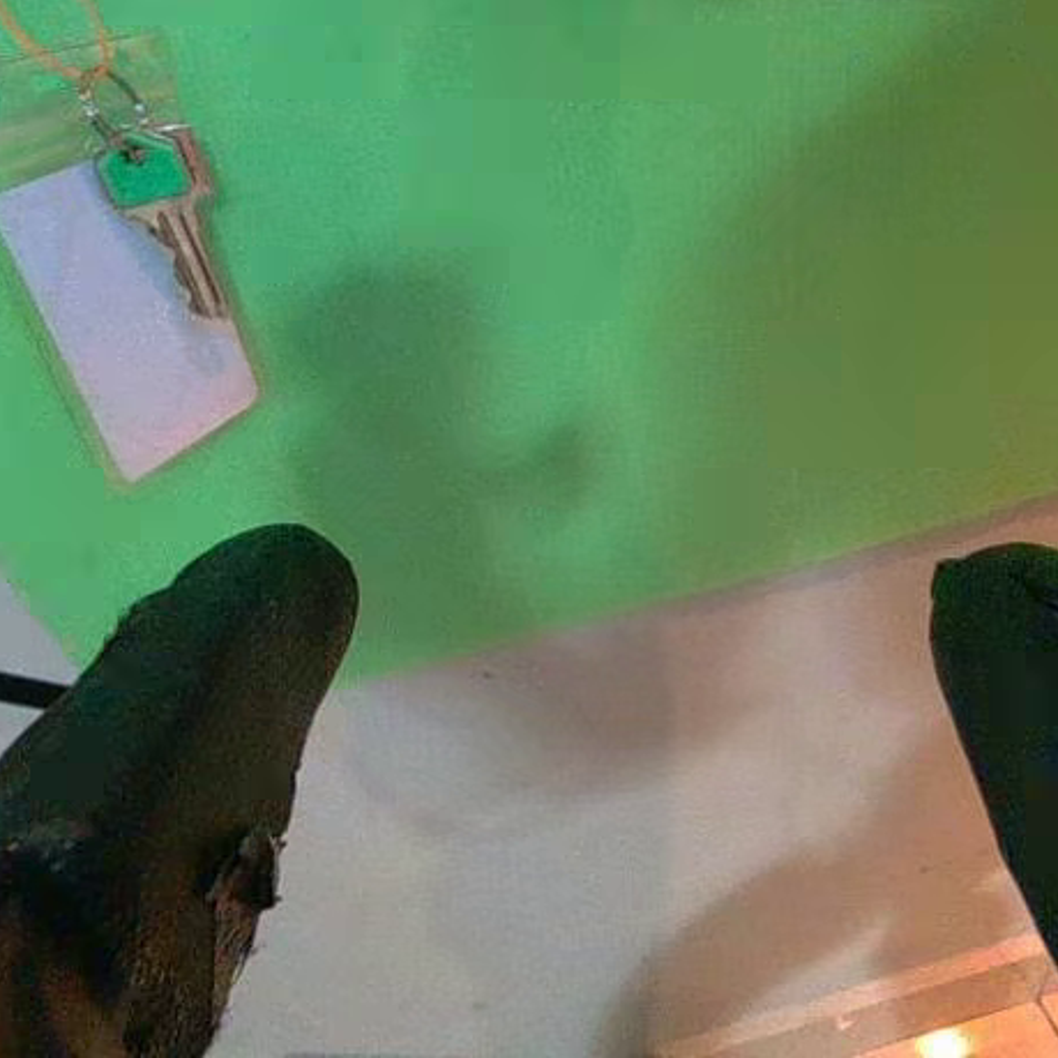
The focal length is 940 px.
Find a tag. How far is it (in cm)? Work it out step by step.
Position in the image: (164, 376)
Edges: (62, 170), (197, 441)
Size in the image = √((197 - 62)² + (441 - 170)²) = 303 px
Physical size ≈ 7.6 cm
Depth = focal length × physical size / size in the image = 940 × 7.6 / 303 = 23.6 cm
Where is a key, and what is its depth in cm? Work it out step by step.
Position in the image: (155, 176)
Edges: (135, 133), (221, 319)
Size in the image = √((221 - 135)² + (319 - 133)²) = 205 px
Physical size ≈ 5.1 cm
Depth = focal length × physical size / size in the image = 940 × 5.1 / 205 = 23.4 cm
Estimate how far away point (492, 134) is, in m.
0.260
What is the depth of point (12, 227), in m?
0.212
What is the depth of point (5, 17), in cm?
21.8
